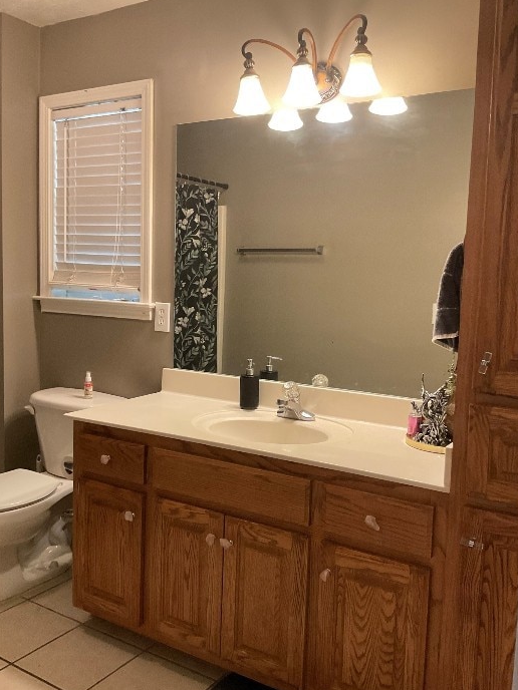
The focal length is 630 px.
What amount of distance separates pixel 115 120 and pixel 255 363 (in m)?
1.23

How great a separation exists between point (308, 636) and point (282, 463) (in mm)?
498

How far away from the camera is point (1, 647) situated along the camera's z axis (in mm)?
2224

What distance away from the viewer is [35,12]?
2737 millimetres

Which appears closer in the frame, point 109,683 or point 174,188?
point 109,683

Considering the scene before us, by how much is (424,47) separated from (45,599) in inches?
97.8

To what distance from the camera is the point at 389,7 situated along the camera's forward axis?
6.65 ft

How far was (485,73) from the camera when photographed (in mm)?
1446

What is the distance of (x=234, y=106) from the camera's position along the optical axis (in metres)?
2.34

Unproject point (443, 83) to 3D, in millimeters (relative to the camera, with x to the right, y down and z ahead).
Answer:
(578, -820, 1964)

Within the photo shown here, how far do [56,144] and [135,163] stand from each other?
1.65 ft

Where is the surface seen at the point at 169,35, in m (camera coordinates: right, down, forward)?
(-0.36, -1.24, 2.53)

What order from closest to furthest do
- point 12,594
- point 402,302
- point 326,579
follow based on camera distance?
1. point 326,579
2. point 402,302
3. point 12,594

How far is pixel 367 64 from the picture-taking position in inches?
78.9

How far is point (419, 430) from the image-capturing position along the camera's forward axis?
1892 millimetres

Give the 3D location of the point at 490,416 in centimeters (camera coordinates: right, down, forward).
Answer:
(56, 17, 150)

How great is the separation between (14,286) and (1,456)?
31.4 inches

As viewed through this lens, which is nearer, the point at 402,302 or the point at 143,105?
the point at 402,302

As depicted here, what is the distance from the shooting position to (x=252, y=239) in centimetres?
240

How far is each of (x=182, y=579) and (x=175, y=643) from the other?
0.23 meters

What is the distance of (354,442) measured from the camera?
1921mm

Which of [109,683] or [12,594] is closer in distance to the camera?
[109,683]

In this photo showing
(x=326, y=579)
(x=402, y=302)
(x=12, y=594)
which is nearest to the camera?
(x=326, y=579)
